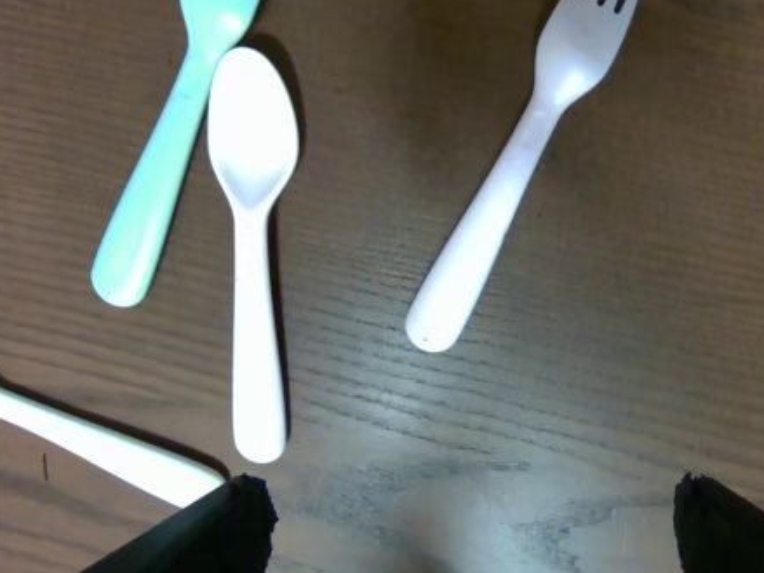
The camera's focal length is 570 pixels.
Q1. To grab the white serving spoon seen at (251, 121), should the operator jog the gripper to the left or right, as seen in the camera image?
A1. Left.

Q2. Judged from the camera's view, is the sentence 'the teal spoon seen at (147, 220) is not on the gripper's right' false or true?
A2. True.

